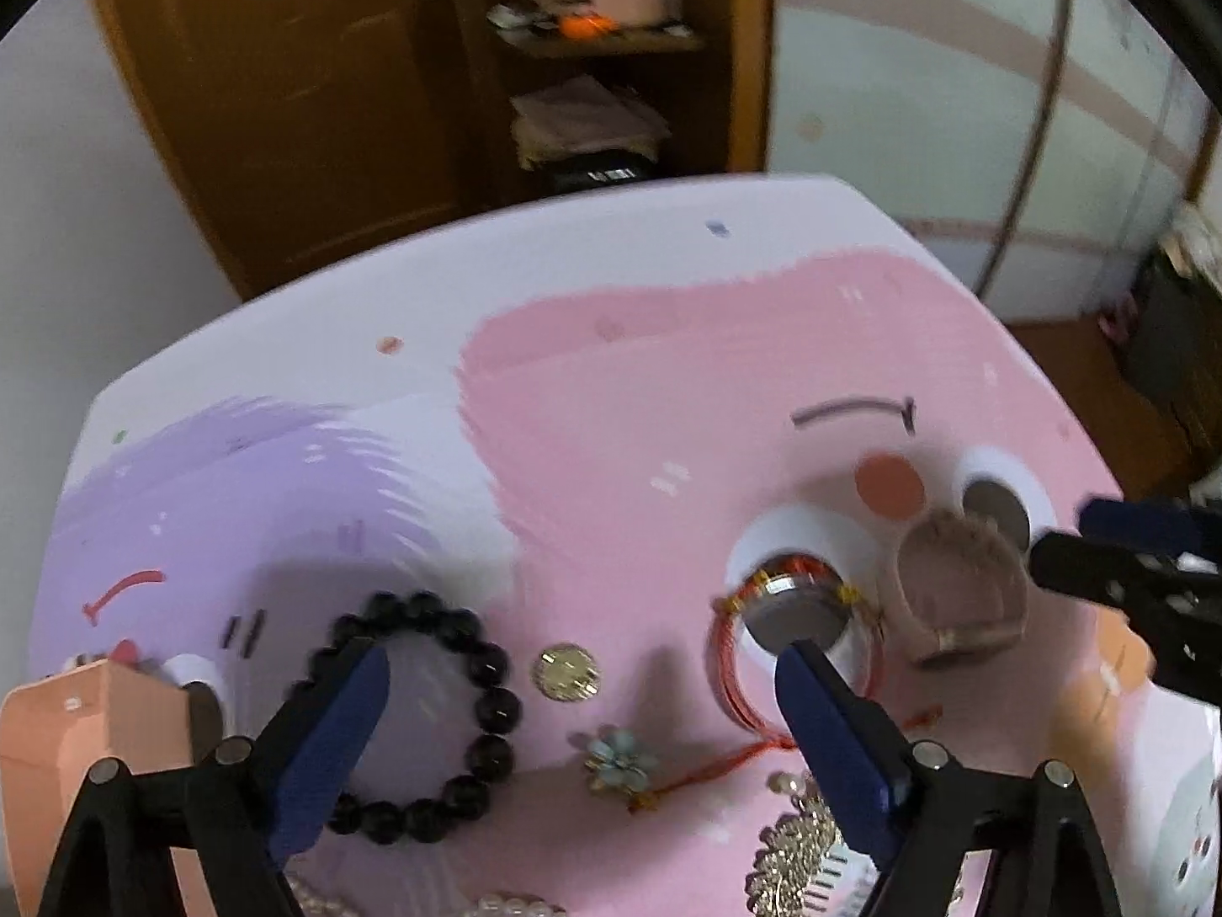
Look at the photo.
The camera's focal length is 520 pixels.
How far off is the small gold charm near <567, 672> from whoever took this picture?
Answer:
Close to 167 mm.
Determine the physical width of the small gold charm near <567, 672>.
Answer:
It's about 23 mm across.
